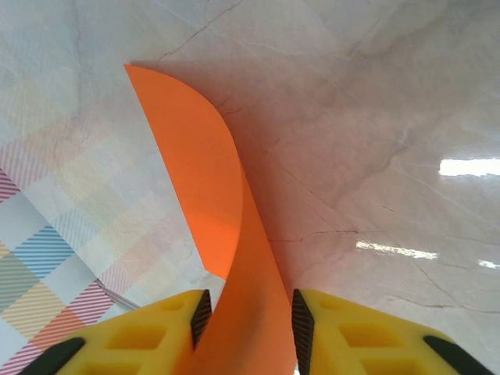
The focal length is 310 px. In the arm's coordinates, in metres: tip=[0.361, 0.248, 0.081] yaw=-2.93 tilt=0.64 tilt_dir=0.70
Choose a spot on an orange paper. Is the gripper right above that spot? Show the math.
Orange paper: pixel (219, 224)
Spot straight below the gripper: (336, 178)
Gap right in the picture: about -0.072 m
Gap up in the picture: about -0.077 m
Picture right, in the arm's axes = (cos(yaw), sin(yaw)) = (cos(-2.93), sin(-2.93)) = (-0.978, -0.210)
Picture up, in the arm's axes = (-sin(yaw), cos(yaw)) = (0.210, -0.978)
Move = gap right * picture right + gap up * picture up = -0.072 * (-0.978, -0.210) + (-0.077) * (0.210, -0.978) = (0.054, 0.090) m
Target = tip + move = (0.361, 0.248) + (0.054, 0.090) = (0.415, 0.338) m
Length of the move = sqrt(0.054^2 + 0.090^2) = 0.105 m
Lined up (within 0.02 m)? 0.105 >= 0.02, so no
